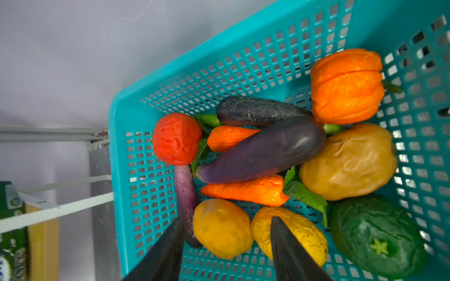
Operator: Sweeping left in the camera image, does the gripper travel toward or away from the dark purple eggplant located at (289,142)?
Robot: away from
Operator: To nudge the dark purple eggplant with the gripper, which way should the gripper head, right or left, from the camera's view?
Robot: right
